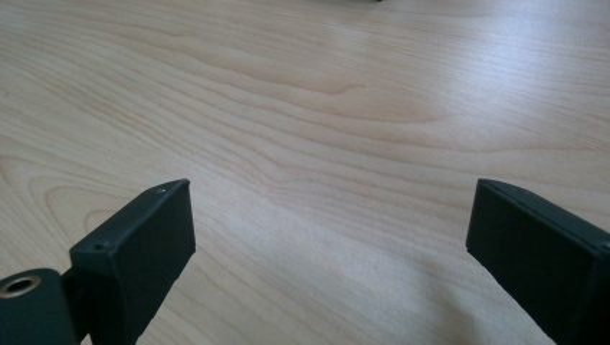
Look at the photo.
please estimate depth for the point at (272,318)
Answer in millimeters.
Approximately 111 mm.
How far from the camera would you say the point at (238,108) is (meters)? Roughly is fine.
Approximately 0.17 m.
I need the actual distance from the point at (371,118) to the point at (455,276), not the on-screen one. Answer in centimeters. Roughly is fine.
Approximately 8 cm.
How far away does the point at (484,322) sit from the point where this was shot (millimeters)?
Approximately 105 mm.
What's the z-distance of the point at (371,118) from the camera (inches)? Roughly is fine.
Approximately 6 in.
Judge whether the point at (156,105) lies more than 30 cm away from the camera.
No.
